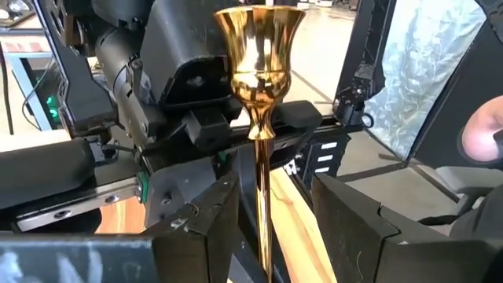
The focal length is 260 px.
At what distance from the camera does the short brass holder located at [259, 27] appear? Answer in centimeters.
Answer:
8.7 cm
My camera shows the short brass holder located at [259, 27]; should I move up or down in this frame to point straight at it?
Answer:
Up
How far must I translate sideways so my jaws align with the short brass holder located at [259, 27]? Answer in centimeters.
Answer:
0.8 cm to the left
